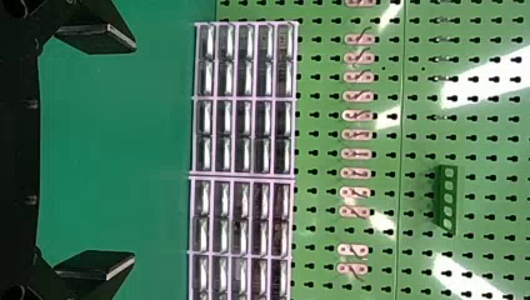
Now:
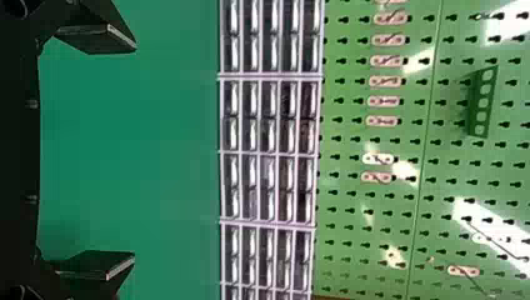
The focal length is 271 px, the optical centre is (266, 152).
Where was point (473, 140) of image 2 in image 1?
[442, 231]
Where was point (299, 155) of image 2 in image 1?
[272, 257]
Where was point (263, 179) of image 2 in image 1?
[234, 282]
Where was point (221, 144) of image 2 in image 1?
[191, 244]
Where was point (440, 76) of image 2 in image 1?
[407, 171]
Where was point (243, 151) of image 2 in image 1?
[213, 253]
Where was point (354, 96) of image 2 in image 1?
[327, 186]
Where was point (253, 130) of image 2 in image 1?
[224, 231]
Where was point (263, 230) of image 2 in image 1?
out of view
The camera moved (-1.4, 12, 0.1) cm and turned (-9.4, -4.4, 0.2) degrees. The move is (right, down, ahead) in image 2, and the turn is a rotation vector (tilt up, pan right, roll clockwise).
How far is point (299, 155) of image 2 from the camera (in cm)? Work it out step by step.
Same point in image 1: (272, 257)
Lens distortion: small
Without the rotation = (272, 257) rotated by (9.4, 4.4, -0.2) degrees = (292, 209)
Parallax in y = 209 - 155 = 54 px
Pixels from centre = 209 - 152 = 57 px
Depth = (focal length × move down - pixels from centre × move ahead) / parallax = (271 × 12 - 57 × 0.1) / 54 = (3252 - 5.7) / 54 = 3246.3 / 54 = 60.1 cm
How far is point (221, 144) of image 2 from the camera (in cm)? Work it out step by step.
Same point in image 1: (191, 244)
Lens distortion: small
Without the rotation = (191, 244) rotated by (9.4, 4.4, -0.2) degrees = (216, 196)
Parallax in y = 196 - 144 = 52 px
Pixels from centre = 196 - 152 = 44 px
Depth = (focal length × move down - pixels from centre × move ahead) / parallax = (271 × 12 - 44 × 0.1) / 52 = (3252 - 4.4) / 52 = 3247.6 / 52 = 62.5 cm
